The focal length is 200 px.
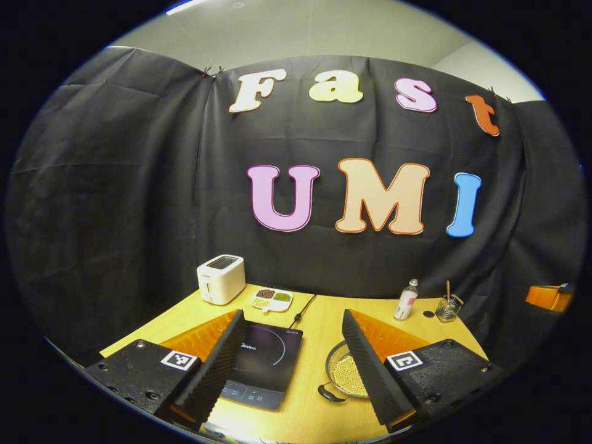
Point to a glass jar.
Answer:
(448, 308)

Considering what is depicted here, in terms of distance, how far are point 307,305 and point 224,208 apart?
1.930 ft

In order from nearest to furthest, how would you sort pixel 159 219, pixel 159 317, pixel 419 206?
pixel 159 317 < pixel 419 206 < pixel 159 219

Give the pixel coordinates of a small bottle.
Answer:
[406,301]

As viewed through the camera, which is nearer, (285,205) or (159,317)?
(159,317)

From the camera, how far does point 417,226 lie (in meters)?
0.636

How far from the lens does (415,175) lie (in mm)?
598

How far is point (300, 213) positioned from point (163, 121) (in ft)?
2.562

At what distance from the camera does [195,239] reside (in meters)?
0.894

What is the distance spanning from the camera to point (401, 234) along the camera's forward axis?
664mm

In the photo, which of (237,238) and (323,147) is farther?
(237,238)

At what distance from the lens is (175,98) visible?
0.631m

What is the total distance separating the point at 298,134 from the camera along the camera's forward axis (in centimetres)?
70.3

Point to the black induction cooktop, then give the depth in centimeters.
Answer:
(264, 364), 33.8 centimeters

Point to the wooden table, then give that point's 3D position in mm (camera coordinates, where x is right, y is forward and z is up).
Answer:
(319, 315), at (86, 635, -382)

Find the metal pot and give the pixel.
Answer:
(345, 375)

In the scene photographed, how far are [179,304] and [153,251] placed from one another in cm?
30.0

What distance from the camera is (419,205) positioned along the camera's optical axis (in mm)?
617

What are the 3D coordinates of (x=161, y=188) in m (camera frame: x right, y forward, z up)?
(-0.584, 0.700, 0.169)

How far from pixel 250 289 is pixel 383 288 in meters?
0.571

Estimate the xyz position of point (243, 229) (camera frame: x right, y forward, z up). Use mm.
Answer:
(-230, 836, -35)

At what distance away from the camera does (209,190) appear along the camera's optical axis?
2.787 ft

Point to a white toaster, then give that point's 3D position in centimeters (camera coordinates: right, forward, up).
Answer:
(220, 279), at (-26.7, 63.1, -22.9)
